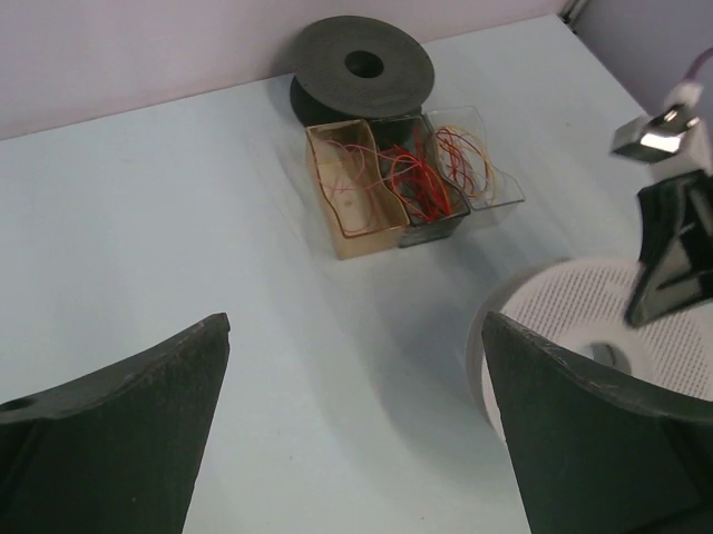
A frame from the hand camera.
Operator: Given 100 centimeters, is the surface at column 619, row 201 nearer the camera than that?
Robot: yes
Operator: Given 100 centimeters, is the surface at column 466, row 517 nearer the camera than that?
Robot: yes
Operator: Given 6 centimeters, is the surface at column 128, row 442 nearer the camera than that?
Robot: no
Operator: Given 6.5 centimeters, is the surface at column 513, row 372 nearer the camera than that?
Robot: no
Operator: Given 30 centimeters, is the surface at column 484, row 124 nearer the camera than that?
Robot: no
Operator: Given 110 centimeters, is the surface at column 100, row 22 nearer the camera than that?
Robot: yes
